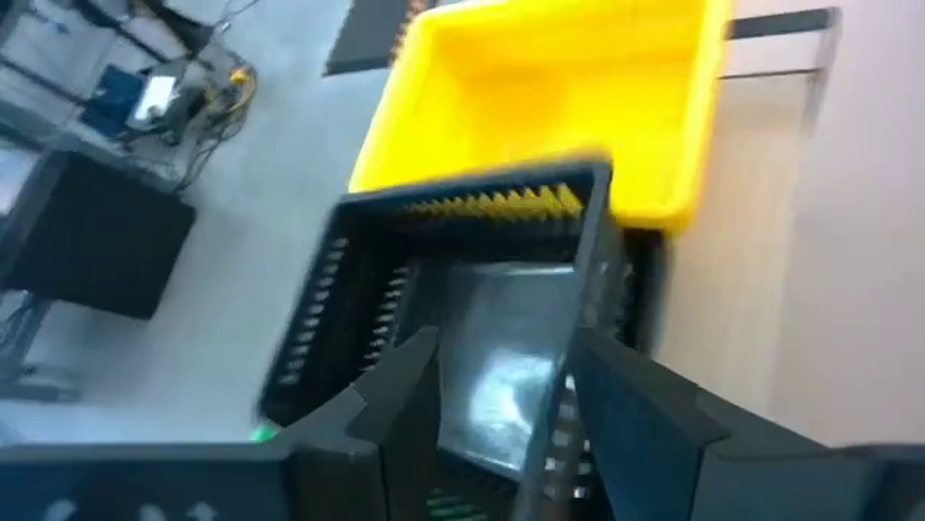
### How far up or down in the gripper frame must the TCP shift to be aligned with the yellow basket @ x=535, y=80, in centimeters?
Up by 7.0 cm.

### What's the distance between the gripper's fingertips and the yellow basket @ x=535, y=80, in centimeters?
About 44.2 cm.

